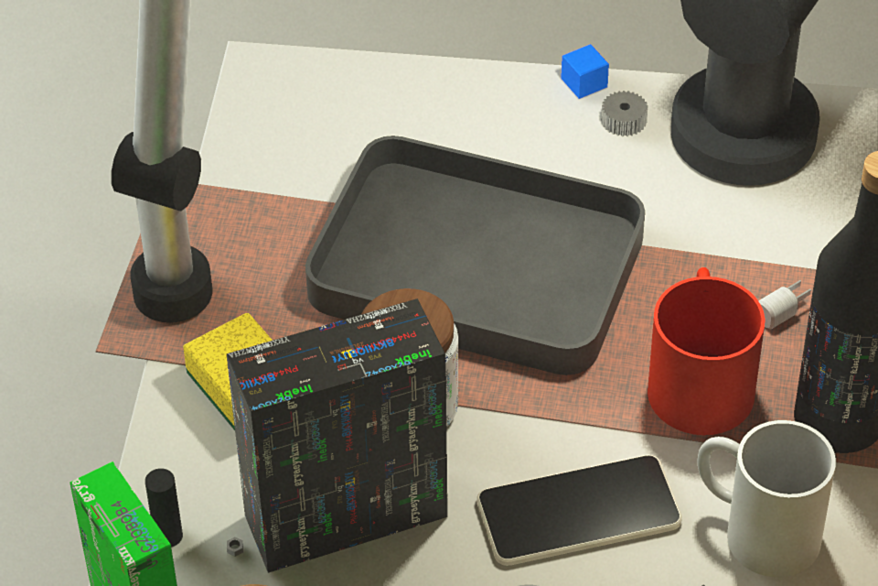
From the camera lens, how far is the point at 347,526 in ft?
6.397

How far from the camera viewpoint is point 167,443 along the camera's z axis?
2046 millimetres

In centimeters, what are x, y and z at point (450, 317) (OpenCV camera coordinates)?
(0.9, 2.0, 199.0)

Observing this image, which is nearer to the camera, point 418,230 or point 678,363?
point 678,363

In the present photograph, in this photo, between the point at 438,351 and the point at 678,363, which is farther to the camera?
the point at 678,363

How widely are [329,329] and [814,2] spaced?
22.24 inches

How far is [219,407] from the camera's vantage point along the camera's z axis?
2.057 m

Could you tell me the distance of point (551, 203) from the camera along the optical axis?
221.9 cm

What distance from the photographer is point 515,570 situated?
77.04 inches

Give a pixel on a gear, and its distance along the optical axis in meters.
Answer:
(624, 113), 2.276 meters

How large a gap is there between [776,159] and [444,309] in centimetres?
39.6

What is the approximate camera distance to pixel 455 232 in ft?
7.208

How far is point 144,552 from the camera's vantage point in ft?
5.755

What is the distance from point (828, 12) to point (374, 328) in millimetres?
1854

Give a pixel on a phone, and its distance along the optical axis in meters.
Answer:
[578, 509], 1.986 meters

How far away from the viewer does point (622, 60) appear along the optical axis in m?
3.487

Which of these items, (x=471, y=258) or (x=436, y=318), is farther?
(x=471, y=258)

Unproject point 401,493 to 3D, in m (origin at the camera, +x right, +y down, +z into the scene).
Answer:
(-0.029, 0.160, 1.946)
